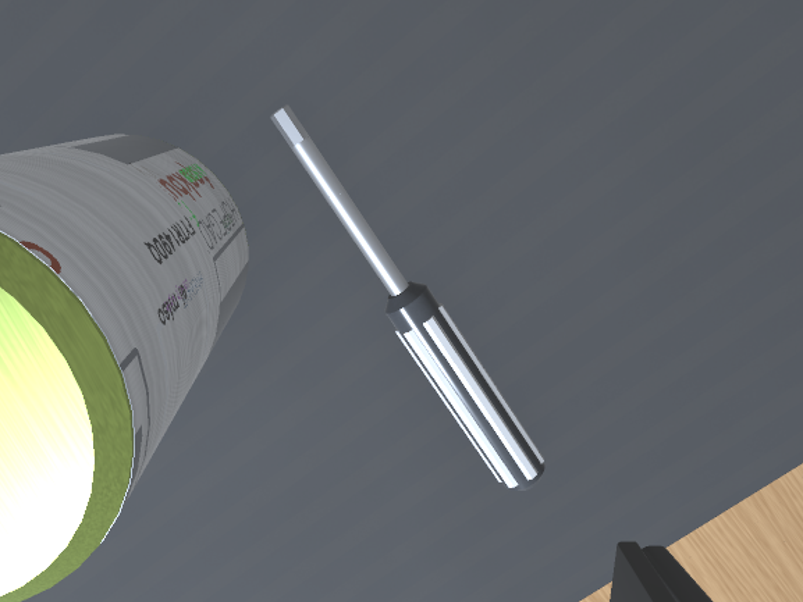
Query: How much do the fingers need to go left or right to get in line with the screwdriver located at <429, 334>?
(A) 33 mm to the left (B) 33 mm to the right
Result: B
Query: Robot self-check: advance 160 mm in gripper direction; still short of the screwdriver located at <429, 334>?
(A) Yes (B) No
Result: B
Query: Is the robot's tool lined up with point <46, 581>, allowing 20 mm of error?
(A) No (B) Yes
Result: A
Query: Would the gripper have to move left or right to meet the can located at <54, 351>?
(A) right (B) left
Result: B
Query: Please tell me the depth of the can located at <54, 351> as seen from the camera.
(A) 149 mm (B) 234 mm (C) 94 mm (D) 60 mm
Result: C
